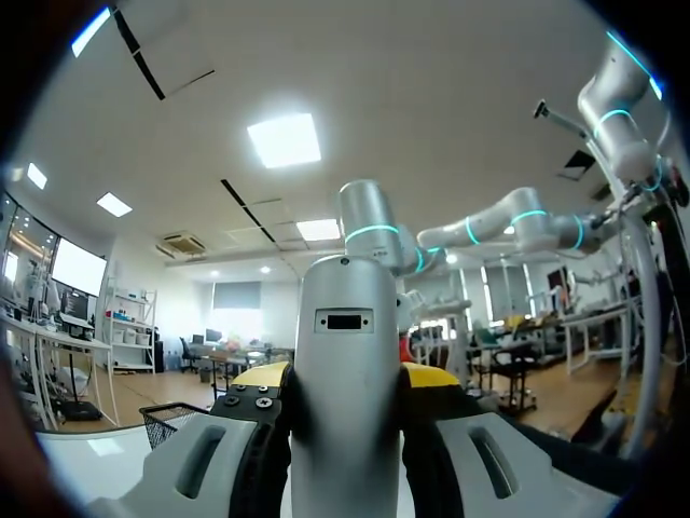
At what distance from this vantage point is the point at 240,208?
2.798 meters

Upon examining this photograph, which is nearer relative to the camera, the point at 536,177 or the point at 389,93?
the point at 389,93

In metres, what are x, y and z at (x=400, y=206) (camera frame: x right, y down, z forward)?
(0.692, -0.834, 3.033)

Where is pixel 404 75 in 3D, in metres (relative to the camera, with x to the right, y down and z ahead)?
(0.411, -1.454, 1.237)

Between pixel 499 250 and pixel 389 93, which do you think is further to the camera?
pixel 499 250

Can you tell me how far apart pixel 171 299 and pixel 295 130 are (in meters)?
4.879

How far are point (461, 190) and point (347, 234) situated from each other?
284.5 cm

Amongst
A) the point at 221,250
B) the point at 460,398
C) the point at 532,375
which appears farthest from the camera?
the point at 221,250

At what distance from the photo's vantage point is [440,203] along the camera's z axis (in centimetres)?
293.0

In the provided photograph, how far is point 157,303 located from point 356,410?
5.636 metres

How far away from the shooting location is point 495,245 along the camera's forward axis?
4.049 meters

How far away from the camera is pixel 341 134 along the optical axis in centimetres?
185.3

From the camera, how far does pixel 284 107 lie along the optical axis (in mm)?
1491

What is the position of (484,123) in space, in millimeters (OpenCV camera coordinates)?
(1286, -1376, 1589)

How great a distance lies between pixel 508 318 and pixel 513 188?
8.921 ft

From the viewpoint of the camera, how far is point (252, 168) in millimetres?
2140

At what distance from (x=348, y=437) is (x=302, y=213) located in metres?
3.173

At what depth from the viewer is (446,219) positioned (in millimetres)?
3341

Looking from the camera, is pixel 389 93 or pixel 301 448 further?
pixel 389 93

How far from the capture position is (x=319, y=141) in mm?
1922

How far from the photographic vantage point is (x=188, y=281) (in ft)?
15.664

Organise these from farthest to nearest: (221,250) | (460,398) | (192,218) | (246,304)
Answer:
(246,304) > (221,250) > (192,218) > (460,398)

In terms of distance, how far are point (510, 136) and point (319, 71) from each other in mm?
1955
